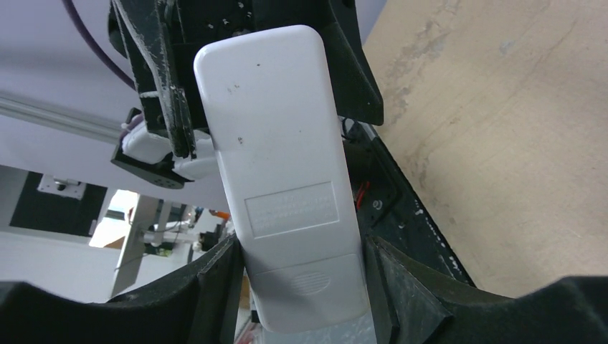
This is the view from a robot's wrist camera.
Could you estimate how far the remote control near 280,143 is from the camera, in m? 0.13 m
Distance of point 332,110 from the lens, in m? 0.13 m
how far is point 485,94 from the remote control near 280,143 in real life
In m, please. 0.29 m
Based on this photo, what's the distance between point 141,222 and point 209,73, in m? 1.10 m
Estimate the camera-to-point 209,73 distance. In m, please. 0.12 m
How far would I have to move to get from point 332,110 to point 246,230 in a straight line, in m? 0.06 m
